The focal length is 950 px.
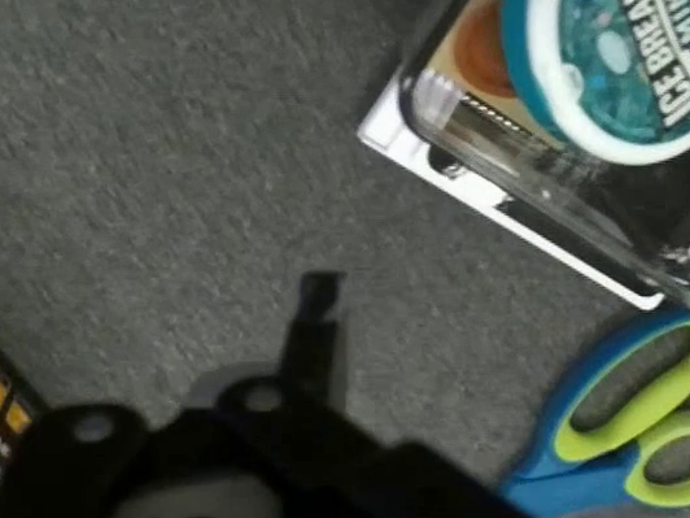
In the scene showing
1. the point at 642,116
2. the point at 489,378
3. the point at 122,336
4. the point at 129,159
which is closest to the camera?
the point at 642,116

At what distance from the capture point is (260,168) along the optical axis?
1.019 ft

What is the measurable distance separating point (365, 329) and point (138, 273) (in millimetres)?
79

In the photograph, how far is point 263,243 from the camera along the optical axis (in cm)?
32.1

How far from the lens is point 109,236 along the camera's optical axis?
31.4cm

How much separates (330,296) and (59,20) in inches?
6.98

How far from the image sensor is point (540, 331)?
1.135 ft

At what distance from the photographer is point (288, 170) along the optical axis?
12.26 inches

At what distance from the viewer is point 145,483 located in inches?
4.34

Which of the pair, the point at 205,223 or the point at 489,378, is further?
the point at 489,378

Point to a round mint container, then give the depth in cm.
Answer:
(645, 12), 23.7 cm

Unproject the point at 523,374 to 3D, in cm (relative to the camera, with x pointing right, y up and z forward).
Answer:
(6.7, -4.3, 35.2)

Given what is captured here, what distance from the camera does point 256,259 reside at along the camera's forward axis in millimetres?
323

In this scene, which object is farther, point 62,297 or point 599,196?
point 62,297

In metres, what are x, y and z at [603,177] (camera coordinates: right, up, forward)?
(0.076, 0.024, 0.274)

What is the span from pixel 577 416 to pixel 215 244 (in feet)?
0.49

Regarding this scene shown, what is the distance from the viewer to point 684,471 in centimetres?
37.6
